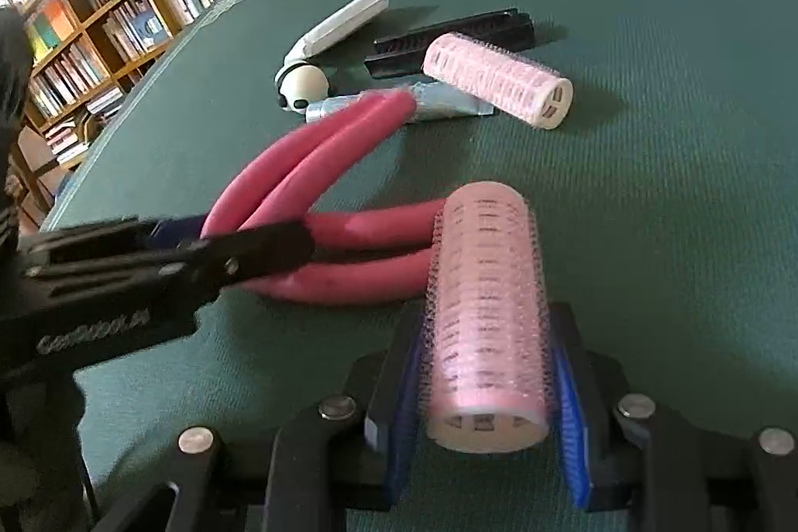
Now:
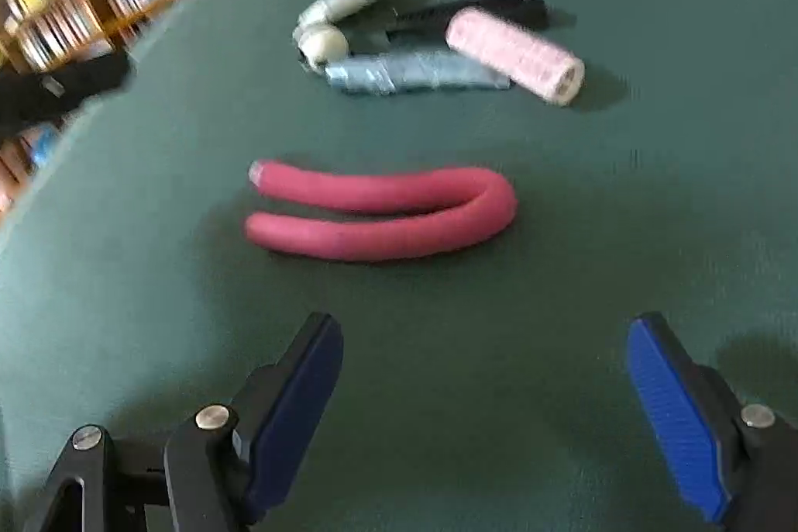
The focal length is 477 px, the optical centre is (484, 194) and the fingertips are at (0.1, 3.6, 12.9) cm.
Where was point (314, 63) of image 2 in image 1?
[293, 105]
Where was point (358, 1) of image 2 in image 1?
[336, 35]
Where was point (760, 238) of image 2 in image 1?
[781, 263]
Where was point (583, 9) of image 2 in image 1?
[575, 19]
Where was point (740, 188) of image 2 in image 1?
[756, 209]
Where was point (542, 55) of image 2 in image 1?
[524, 77]
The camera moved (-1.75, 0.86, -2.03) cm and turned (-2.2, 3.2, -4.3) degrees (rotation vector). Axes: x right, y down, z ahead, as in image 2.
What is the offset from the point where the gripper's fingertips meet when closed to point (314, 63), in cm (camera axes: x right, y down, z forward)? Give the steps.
Same point in image 1: (293, 105)
Lens distortion: small
With the camera's turn undone = (293, 105) rotated by (2.2, -3.2, 4.3) degrees = (268, 68)
Disparity in x = 268 - 314 = -46 px
Pixels from centre = 268 - 484 = -216 px
Depth = (focal length * move right - pixels from centre * move ahead) / disparity = (477 * (-1.75) - (-216) * (-2.03)) / (-46) = (-834.75 - 438.48) / (-46) = -1273.23 / (-46) = 27.7 cm
Right of the camera ~ -10.7 cm
Down from the camera ~ -8.2 cm
Offset = (right, down, depth) - fingertips = (-10.7, -8.2, 27.7) - (0.1, 3.6, 12.9) = (-10.8, -11.8, 14.8) cm
Between the fingers? no
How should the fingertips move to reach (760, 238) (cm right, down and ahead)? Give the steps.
Same point in image 1: (781, 263)
Lens distortion: too large to triangulate
Estimated depth ~ 15.8 cm
Right of the camera ~ 10.4 cm
Down from the camera ~ 1.7 cm
Offset = (right, down, depth) - fingertips = (10.4, 1.7, 15.8) - (0.1, 3.6, 12.9) = (10.3, -1.9, 2.9) cm
Between the fingers? no
